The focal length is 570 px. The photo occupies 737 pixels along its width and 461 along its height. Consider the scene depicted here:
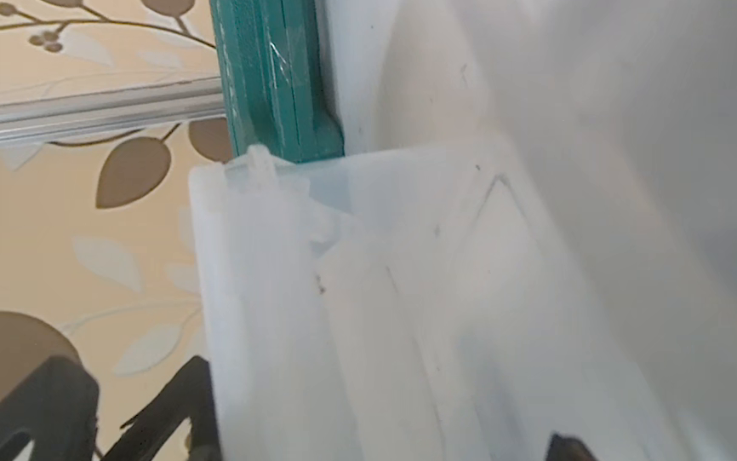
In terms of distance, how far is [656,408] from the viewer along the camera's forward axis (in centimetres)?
11.7

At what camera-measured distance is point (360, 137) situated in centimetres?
28.7

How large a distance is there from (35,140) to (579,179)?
0.72 metres

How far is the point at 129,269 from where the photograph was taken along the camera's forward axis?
65.2 centimetres

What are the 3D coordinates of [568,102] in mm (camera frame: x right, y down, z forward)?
(44, -26, 122)

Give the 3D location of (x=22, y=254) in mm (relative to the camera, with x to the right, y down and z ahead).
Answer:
(-379, 20, 638)

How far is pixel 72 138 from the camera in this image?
2.259 ft

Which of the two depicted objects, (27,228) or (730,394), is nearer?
(730,394)

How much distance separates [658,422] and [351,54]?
0.21 metres

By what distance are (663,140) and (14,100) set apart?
722mm

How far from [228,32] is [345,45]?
83mm

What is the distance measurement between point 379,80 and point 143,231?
0.50 metres

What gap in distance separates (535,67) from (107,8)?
1.819 ft

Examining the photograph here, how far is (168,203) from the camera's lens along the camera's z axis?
26.91 inches

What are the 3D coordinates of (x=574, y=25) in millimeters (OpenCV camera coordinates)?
(43, -40, 114)

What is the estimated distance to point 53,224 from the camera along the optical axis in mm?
654

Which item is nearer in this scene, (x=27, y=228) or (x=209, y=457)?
(x=209, y=457)

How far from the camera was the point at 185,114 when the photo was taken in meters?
0.71

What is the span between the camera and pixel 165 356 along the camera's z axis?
0.63m

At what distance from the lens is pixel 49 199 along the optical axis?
66.3 cm
